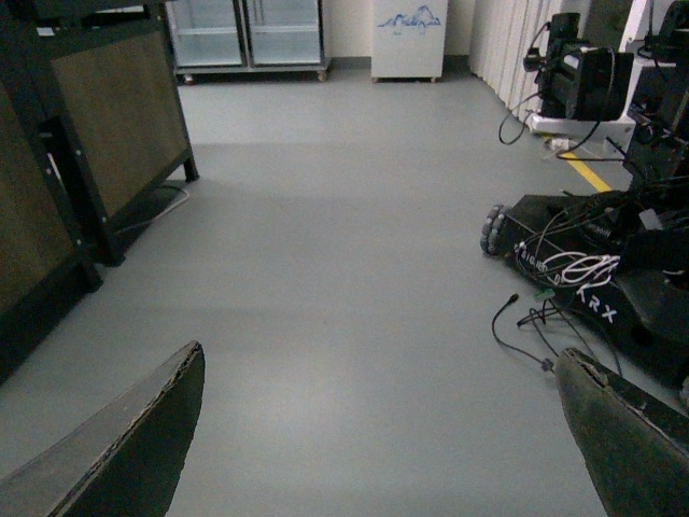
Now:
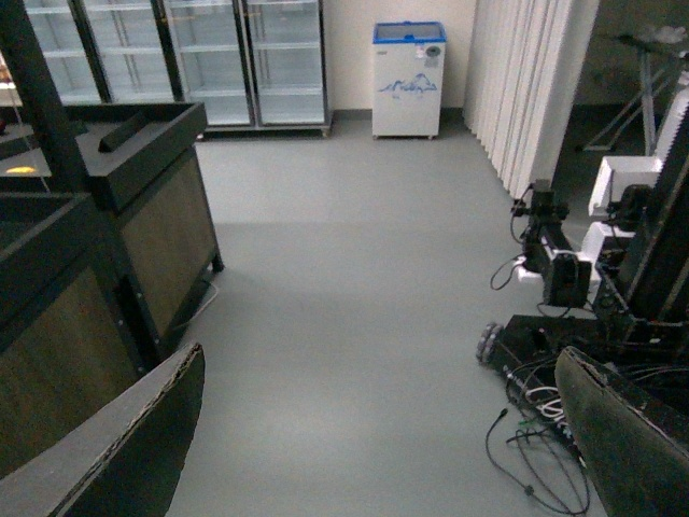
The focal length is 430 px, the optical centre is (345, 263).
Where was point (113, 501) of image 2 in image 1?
on the gripper
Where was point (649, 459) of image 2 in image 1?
on the gripper
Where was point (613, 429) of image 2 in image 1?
on the gripper
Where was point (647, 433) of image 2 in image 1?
on the gripper
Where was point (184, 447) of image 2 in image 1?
on the gripper
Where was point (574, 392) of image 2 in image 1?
on the gripper
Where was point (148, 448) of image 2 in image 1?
on the gripper
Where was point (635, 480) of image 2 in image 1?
on the gripper
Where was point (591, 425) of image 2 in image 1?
on the gripper
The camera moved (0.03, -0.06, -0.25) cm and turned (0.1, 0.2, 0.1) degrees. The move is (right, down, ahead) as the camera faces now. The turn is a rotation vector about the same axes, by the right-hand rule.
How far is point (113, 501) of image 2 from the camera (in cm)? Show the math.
Match in image 1: it moves with the camera, so can't triangulate
Depth by eye ≈ 6.8 cm
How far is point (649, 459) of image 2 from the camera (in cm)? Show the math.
Match in image 1: it moves with the camera, so can't triangulate
Depth by eye ≈ 7.3 cm
